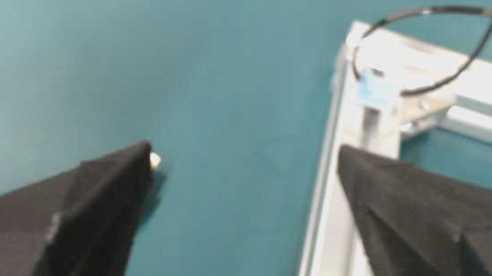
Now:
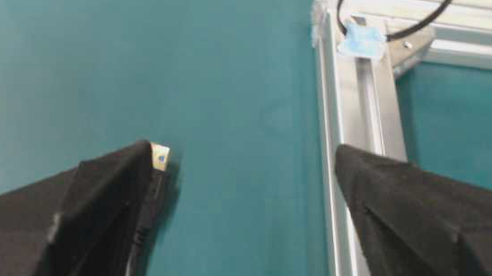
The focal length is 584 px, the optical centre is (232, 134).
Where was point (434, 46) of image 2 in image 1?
[451, 112]
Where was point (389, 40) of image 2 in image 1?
[403, 96]
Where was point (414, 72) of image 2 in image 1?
[428, 136]
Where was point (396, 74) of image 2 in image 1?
[406, 133]
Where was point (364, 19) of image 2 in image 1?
[383, 73]
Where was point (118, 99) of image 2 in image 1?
[126, 103]
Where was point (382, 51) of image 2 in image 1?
[393, 104]
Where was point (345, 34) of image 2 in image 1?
[357, 81]
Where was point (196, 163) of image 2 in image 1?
[185, 178]
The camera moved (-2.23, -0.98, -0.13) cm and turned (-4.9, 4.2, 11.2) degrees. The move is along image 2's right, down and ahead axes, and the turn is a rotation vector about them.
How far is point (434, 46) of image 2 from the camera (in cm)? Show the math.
In image 1: (451, 112)
Lens distortion: small
Without the rotation = (451, 112) rotated by (4.9, -4.2, -11.2) degrees = (392, 26)
Parallax in x = 392 − 434 = -42 px
Pixels from centre = 392 − 232 = 160 px
Depth = (focal length × move right − pixels from centre × move ahead) ÷ parallax = (584 × (-2.23) − 160 × (-0.13)) ÷ (-42) = (-1302.32 − (-20.8)) ÷ (-42) = -1281.52 ÷ (-42) = 30.5 cm
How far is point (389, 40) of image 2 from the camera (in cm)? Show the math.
In image 1: (403, 96)
Lens distortion: small
Without the rotation = (403, 96) rotated by (4.9, -4.2, -11.2) degrees = (344, 19)
Parallax in x = 344 − 389 = -45 px
Pixels from centre = 344 − 232 = 112 px
Depth = (focal length × move right − pixels from centre × move ahead) ÷ parallax = (584 × (-2.23) − 112 × (-0.13)) ÷ (-45) = (-1302.32 − (-14.56)) ÷ (-45) = -1287.76 ÷ (-45) = 28.6 cm
